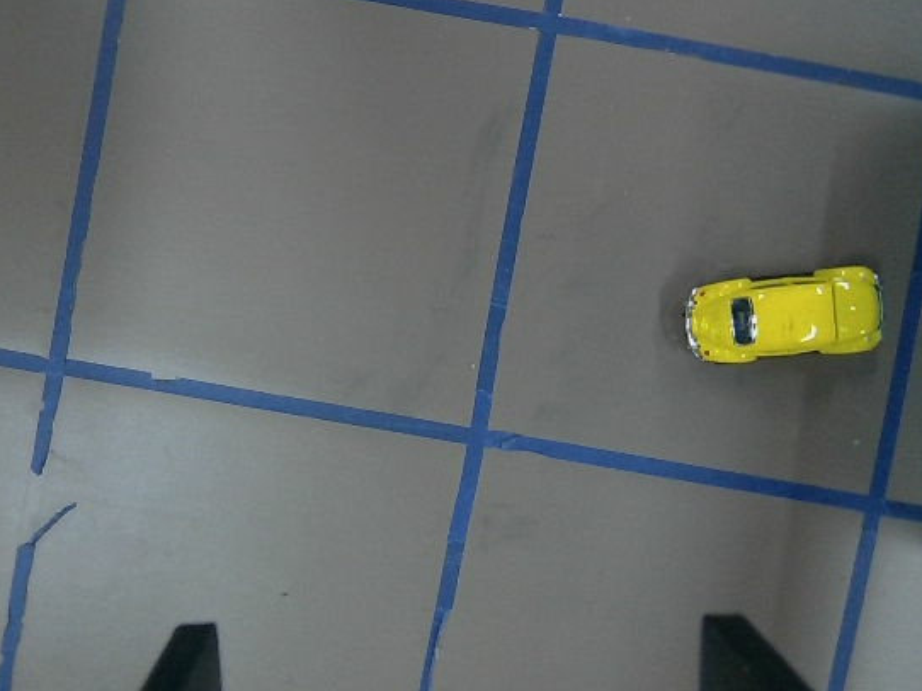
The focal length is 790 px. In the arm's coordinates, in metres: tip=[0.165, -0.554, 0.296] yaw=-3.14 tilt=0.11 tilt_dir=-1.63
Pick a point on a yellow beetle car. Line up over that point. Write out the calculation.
Yellow beetle car: pixel (825, 312)
Going straight down, the gripper lands at: (416, 459)
Offset right in the image ≈ 0.221 m
Offset up in the image ≈ 0.081 m
Image right, in the arm's axes = (cos(yaw), sin(yaw)) = (cos(-3.14), sin(-3.14)) = (-1.000, -0.002)
Image up, in the arm's axes = (-sin(yaw), cos(yaw)) = (0.002, -1.000)
Move = offset right · image right + offset up · image up = 0.221 · (-1.000, -0.002) + 0.081 · (0.002, -1.000) = (-0.221, -0.081) m
New position = tip + move = (0.165, -0.554) + (-0.221, -0.081) = (-0.056, -0.635) m
Distance to move = √((-0.221)² + (-0.081)²) = 0.235 m
Lined up to begin with (within 0.02 m)? 0.235 ≥ 0.02, so no
